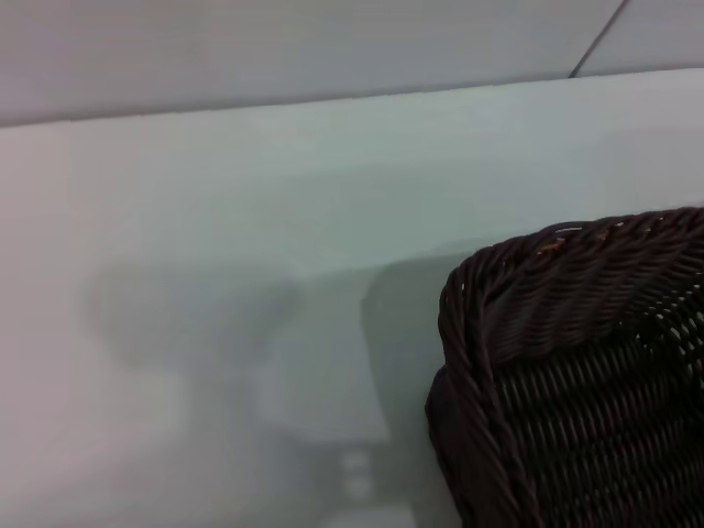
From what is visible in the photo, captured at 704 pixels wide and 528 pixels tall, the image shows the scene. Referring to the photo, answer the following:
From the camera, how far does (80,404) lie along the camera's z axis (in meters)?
0.381

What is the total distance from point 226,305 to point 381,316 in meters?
0.096

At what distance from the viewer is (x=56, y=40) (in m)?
0.393

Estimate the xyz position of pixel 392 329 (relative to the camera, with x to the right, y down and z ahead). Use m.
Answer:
(0.030, 0.039, 0.419)

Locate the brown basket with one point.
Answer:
[583,363]

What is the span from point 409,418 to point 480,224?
145mm

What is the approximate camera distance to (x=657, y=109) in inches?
21.01

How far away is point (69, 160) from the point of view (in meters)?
0.444

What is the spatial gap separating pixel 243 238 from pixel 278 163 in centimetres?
6.3

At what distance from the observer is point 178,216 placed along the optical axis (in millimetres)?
428

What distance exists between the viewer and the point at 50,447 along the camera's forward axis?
370mm

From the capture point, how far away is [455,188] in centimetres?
46.9

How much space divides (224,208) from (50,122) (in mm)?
135

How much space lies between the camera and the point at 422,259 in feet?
1.453

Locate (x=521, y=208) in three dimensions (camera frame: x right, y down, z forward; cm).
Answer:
(12.5, -4.1, 47.5)
